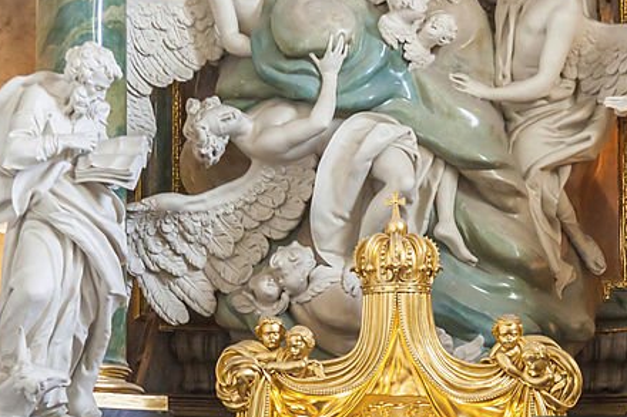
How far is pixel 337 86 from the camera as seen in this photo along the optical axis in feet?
56.3

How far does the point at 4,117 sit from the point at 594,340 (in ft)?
12.5

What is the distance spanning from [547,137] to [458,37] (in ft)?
2.55

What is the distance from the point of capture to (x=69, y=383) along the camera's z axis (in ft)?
51.1

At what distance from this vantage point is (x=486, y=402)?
16.3 m

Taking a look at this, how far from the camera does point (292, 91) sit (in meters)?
17.2

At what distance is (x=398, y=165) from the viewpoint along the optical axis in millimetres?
16995

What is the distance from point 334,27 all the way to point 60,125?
2.23 m

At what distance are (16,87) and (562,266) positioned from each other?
346cm

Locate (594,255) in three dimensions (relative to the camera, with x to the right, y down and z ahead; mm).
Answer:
(1616, 269, 17419)

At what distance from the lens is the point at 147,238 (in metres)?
17.1

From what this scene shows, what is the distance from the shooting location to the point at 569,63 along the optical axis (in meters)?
17.4

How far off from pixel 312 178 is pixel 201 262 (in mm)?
797

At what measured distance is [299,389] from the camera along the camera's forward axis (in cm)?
1633

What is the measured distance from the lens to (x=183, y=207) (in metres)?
17.1

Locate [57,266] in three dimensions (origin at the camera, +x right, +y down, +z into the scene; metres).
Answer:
(-1.30, 0.30, 15.50)

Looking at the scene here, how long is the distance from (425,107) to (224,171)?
1.26m

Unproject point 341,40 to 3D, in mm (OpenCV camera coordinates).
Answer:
(157, -947, 17167)
